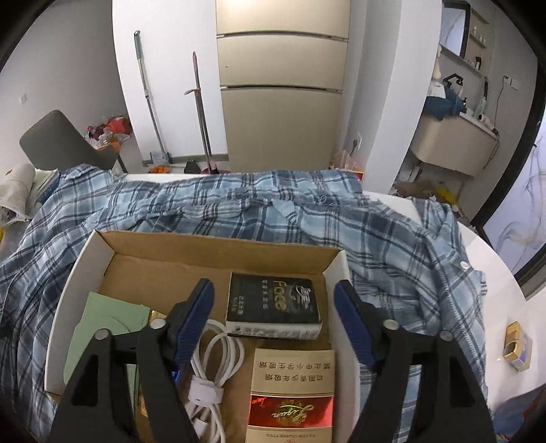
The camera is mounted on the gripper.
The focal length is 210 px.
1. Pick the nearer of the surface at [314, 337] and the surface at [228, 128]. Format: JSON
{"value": "surface at [314, 337]"}
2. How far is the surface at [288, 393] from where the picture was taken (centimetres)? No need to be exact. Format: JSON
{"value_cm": 10}
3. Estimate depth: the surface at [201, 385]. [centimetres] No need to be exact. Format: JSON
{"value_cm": 11}
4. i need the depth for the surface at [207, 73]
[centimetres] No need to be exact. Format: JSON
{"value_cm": 104}
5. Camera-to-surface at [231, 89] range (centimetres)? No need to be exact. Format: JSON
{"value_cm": 74}
